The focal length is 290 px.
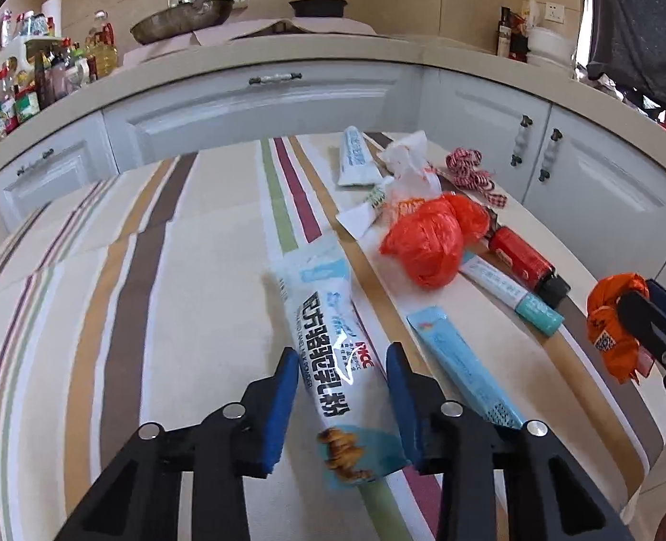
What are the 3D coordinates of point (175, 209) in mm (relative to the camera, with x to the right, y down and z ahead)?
(-157, -62, 257)

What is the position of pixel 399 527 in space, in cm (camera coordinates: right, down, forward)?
(2.5, 10.2, 8.0)

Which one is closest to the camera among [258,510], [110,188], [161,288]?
[258,510]

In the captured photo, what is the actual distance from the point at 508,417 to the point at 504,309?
0.282 ft

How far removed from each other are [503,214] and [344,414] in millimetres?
254

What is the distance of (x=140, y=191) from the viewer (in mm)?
302

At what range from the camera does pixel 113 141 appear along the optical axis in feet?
1.523

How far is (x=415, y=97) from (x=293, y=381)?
0.855 metres

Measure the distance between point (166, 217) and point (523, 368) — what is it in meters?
0.308

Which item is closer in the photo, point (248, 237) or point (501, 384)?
point (501, 384)

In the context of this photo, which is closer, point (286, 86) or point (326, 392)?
point (326, 392)

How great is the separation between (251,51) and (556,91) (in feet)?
1.998

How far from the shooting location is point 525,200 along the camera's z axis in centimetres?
53.8

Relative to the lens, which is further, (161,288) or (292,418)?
(161,288)

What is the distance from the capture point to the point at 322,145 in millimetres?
379

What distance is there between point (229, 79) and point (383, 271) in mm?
581

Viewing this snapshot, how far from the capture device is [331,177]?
0.296 meters

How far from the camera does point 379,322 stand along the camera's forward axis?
6.25 inches

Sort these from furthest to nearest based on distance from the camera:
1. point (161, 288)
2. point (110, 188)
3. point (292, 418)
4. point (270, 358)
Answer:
point (110, 188)
point (161, 288)
point (270, 358)
point (292, 418)

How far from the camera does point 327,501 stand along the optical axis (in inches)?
3.57

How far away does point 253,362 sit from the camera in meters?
0.140

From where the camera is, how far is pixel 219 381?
131 mm

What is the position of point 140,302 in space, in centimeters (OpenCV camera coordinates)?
(-13.3, 2.0, 16.8)
